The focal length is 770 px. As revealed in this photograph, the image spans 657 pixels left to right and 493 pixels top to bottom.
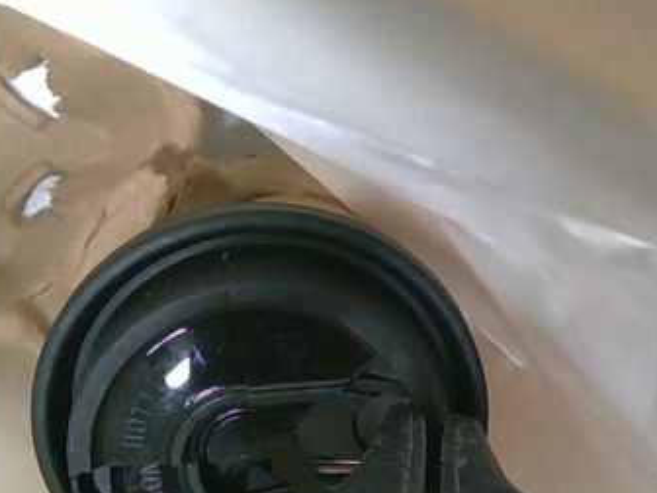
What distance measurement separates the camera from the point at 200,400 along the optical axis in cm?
12.8

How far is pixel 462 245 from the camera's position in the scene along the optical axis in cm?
16.2

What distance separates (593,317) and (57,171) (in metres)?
0.12

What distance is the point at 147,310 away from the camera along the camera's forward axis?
12.5cm

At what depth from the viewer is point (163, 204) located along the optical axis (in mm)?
174

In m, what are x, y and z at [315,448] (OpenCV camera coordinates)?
(-0.002, 0.035, 0.132)

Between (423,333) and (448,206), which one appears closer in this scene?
(423,333)

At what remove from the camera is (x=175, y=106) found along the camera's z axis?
0.17 metres

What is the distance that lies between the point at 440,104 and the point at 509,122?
0.049ft

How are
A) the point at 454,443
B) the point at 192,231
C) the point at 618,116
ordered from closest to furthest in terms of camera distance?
the point at 454,443 < the point at 192,231 < the point at 618,116

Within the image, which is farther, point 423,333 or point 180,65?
point 180,65

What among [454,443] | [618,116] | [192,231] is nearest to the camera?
[454,443]

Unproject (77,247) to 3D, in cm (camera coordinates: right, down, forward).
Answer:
(-5.5, 0.1, 18.1)

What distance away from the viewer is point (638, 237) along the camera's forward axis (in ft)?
0.51

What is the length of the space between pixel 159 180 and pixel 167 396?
0.200 ft

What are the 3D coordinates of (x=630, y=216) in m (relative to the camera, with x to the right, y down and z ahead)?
(0.065, -0.007, 0.157)

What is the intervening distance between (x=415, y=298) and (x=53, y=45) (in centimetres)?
10.0

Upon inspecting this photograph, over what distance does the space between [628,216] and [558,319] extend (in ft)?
0.09

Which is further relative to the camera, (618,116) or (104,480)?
(618,116)

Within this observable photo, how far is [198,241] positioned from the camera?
12.9cm

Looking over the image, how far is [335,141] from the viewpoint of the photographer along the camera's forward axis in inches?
6.37

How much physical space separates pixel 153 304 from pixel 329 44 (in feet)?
0.22

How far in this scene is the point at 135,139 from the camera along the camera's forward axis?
17.6 cm
